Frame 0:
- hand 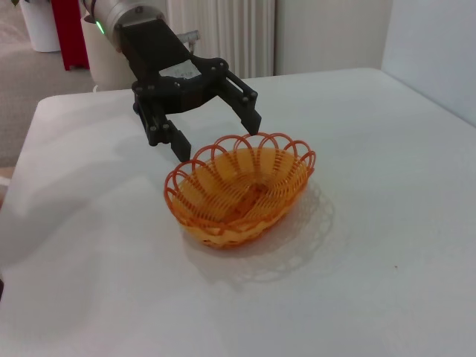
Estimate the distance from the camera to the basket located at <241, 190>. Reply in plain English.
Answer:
The range from the camera to the basket located at <241, 190> is 48.1cm.
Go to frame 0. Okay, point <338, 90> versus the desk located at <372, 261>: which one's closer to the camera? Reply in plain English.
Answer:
Of point <338, 90> and the desk located at <372, 261>, the one in front from the camera's view is the desk located at <372, 261>.
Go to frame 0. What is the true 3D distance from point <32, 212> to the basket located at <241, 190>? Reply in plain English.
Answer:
The 3D distance between point <32, 212> and the basket located at <241, 190> comes to 21.2cm.
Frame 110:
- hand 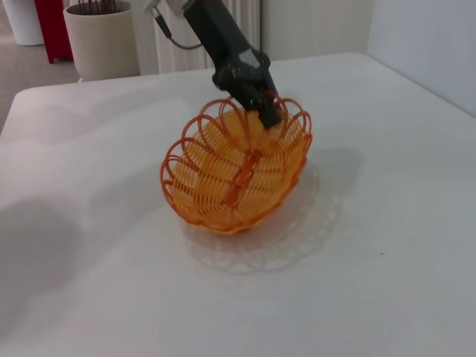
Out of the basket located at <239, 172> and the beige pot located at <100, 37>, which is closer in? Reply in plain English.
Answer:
Of the beige pot located at <100, 37> and the basket located at <239, 172>, the one nearer the lens is the basket.
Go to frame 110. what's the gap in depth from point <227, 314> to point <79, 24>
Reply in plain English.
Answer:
Along the optical axis, point <79, 24> is offset behind point <227, 314> by 168.4cm.
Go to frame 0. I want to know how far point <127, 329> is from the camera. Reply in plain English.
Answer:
The distance from the camera to point <127, 329> comes out to 32.9cm.
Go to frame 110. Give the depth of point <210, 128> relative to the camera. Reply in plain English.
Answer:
The camera is separated from point <210, 128> by 45.9cm.
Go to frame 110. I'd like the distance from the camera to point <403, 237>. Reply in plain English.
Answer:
Relative to the camera, point <403, 237> sits at a depth of 38.9cm.
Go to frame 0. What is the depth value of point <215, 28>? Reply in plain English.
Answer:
The distance from the camera to point <215, 28> is 182.3cm.
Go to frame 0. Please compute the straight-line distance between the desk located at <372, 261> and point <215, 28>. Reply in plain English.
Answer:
Between the desk located at <372, 261> and point <215, 28>, the distance is 160.3cm.
